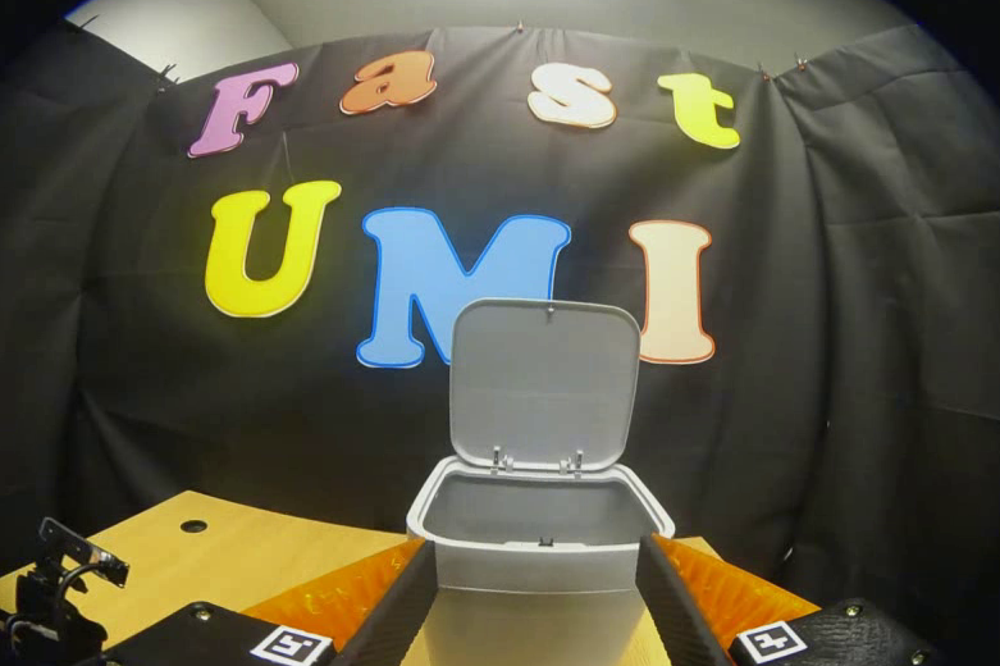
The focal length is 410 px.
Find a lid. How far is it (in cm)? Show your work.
Location: (544, 354)
Opposite edges: (451, 382), (634, 388)
Size in pixels = √((634 − 451)² + (388 − 382)²) = 183 px
Physical size ≈ 19.6 cm
Distance from the camera = focal length × physical size ÷ size in pixels = 410 × 19.6 ÷ 183 = 43.9 cm
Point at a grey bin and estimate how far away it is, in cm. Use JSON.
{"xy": [533, 616], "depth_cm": 25.3}
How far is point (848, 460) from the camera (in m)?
0.638
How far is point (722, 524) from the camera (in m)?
0.744
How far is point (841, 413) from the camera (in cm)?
66.3
